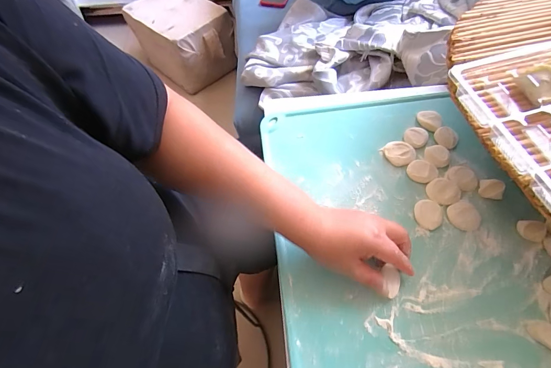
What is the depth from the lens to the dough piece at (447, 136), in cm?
47.9
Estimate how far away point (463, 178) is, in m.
0.45
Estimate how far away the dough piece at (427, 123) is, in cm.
50.2
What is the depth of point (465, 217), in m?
0.41
